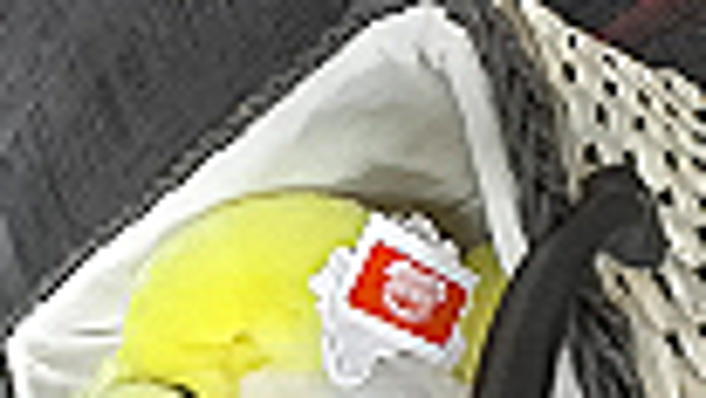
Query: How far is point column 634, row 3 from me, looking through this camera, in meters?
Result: ~0.347 m
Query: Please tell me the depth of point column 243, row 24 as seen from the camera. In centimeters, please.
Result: ~55.6 cm
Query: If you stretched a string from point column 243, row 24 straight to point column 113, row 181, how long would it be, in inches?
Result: ~11.2 in
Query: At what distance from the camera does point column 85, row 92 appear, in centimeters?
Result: ~74.5 cm
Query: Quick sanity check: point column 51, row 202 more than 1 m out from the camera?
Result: No
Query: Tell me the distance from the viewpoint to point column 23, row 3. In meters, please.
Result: ~0.822 m
